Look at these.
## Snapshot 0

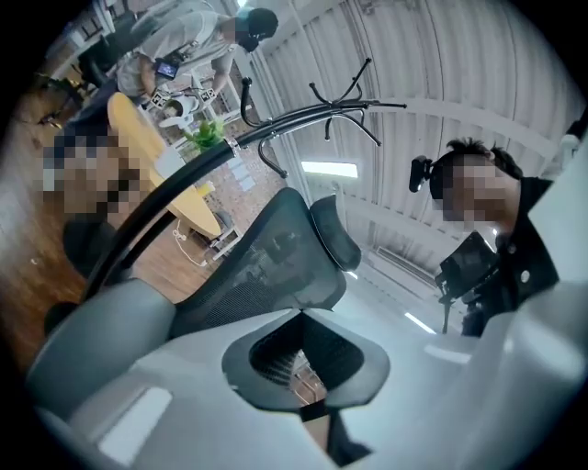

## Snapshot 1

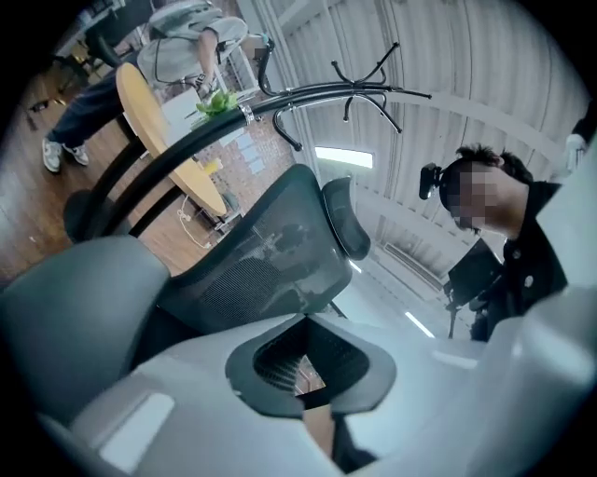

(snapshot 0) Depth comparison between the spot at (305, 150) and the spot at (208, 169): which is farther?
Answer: The spot at (305, 150)
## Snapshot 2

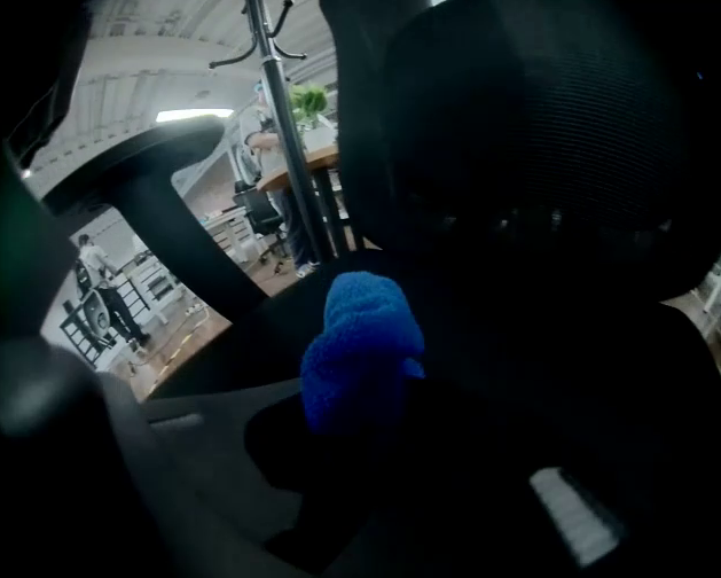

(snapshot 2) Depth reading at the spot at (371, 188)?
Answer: Roughly 0.6 ft
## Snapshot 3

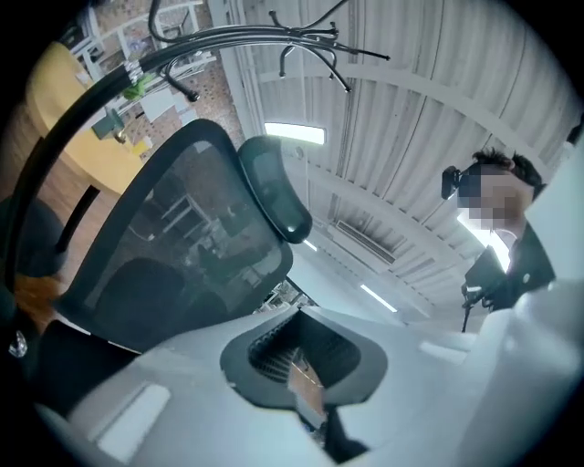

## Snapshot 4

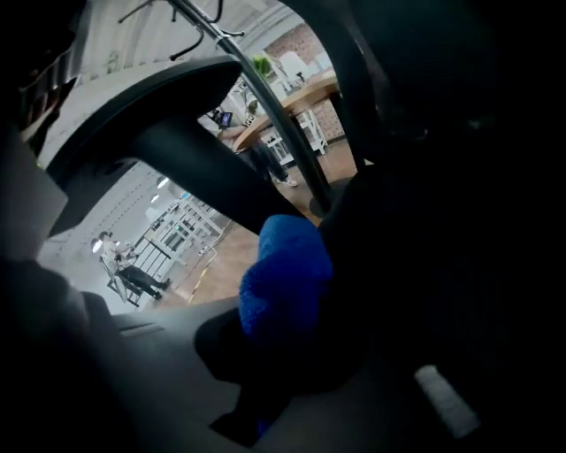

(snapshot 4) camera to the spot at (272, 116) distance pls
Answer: Roughly 1.0 ft
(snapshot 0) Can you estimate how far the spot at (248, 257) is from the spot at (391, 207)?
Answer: Roughly 8.3 ft
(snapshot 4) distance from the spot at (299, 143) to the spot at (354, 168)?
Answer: Roughly 4.0 ft
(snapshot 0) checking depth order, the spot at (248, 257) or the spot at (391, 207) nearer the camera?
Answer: The spot at (248, 257)
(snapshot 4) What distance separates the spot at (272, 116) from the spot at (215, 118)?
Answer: Roughly 2.8 ft
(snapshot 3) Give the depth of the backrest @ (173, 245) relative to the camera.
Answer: Roughly 0.7 ft
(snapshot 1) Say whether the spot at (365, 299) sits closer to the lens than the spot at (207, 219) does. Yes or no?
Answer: No
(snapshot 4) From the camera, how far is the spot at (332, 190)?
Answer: Roughly 3.8 ft
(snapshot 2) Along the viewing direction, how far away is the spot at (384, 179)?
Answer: Roughly 0.6 ft
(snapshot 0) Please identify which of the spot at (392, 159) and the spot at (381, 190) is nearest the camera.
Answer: The spot at (392, 159)
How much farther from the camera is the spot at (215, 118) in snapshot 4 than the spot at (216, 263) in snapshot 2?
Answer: 2.0 ft
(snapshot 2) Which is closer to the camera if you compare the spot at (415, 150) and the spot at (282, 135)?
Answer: The spot at (415, 150)
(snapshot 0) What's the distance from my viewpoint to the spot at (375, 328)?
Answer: Roughly 9.9 ft
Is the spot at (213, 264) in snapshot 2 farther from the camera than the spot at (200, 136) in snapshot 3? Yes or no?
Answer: No
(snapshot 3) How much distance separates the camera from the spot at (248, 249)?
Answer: Roughly 1.2 ft
